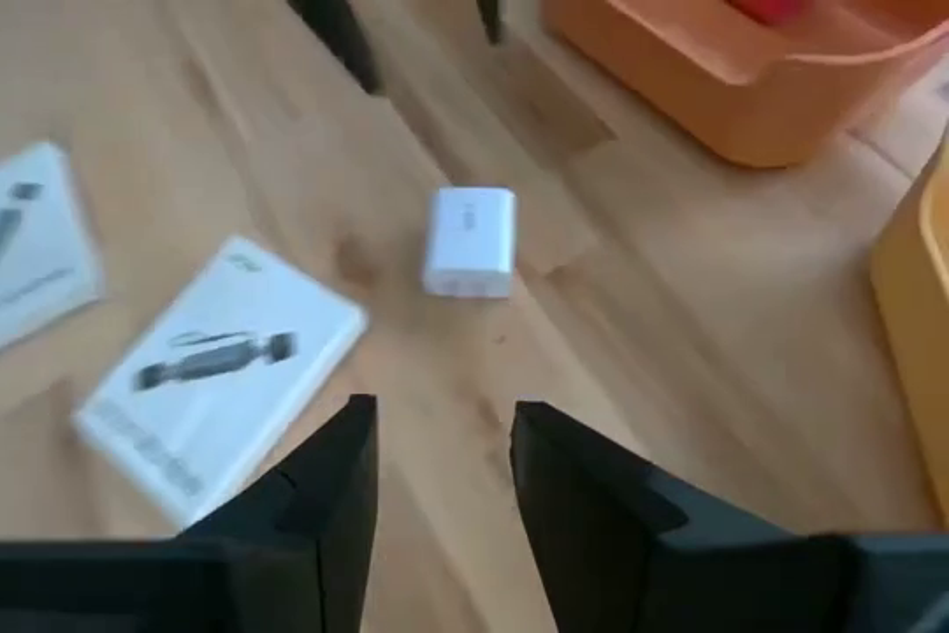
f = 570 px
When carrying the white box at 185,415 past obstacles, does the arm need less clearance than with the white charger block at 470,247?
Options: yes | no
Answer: no
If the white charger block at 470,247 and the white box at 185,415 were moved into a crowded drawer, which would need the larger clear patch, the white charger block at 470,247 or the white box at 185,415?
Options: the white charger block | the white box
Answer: the white box
